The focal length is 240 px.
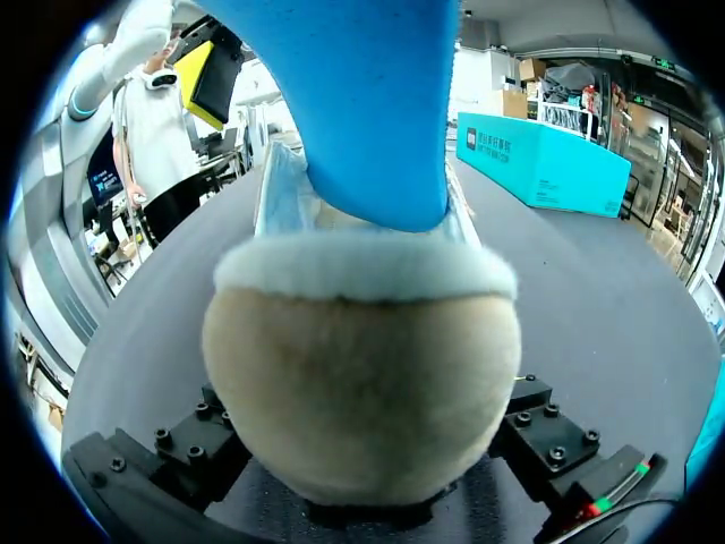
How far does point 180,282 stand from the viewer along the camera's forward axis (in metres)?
0.211

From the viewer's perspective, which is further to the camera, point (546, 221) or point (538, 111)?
point (538, 111)

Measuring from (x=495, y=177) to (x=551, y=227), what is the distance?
0.189 metres

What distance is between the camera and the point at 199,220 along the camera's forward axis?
363 mm

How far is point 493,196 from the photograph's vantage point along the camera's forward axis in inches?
13.62

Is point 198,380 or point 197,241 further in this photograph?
point 197,241

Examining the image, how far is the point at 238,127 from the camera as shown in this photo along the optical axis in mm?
1530

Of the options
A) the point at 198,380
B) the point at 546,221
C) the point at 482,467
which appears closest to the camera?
the point at 482,467

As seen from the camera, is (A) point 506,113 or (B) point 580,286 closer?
(B) point 580,286

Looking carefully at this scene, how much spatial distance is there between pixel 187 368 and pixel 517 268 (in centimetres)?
29.8

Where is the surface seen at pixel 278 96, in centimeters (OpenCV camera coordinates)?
(-74.4, -135.5, 126.6)

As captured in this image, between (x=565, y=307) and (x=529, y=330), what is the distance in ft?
0.176

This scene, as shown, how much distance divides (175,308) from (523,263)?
35.9 centimetres

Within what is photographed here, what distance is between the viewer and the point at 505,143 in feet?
1.106

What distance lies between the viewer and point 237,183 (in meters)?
0.555

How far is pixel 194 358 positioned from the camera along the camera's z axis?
136 millimetres

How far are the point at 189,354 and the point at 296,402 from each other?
0.167 m

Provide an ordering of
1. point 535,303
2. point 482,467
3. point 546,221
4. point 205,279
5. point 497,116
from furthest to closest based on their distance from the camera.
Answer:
1. point 497,116
2. point 546,221
3. point 205,279
4. point 535,303
5. point 482,467

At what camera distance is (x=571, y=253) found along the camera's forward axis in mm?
218

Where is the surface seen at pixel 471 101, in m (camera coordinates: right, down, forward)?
(1.542, -2.934, 2.894)

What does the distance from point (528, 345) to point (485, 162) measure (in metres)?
0.437

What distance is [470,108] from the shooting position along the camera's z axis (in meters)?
2.971

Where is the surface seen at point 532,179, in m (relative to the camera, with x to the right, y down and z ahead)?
(0.242, -0.156, 0.291)
